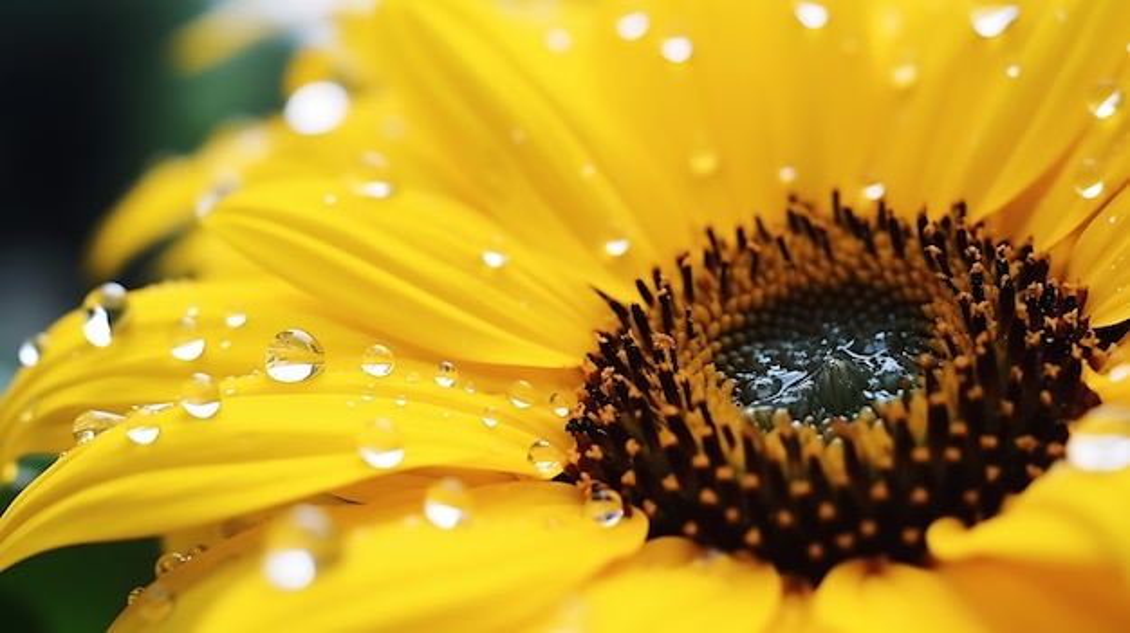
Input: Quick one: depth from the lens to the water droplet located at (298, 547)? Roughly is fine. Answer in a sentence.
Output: The distance from the camera to the water droplet located at (298, 547) is 15 centimetres.
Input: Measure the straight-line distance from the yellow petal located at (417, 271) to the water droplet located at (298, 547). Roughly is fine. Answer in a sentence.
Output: From the yellow petal located at (417, 271) to the water droplet located at (298, 547) it is 4 centimetres.
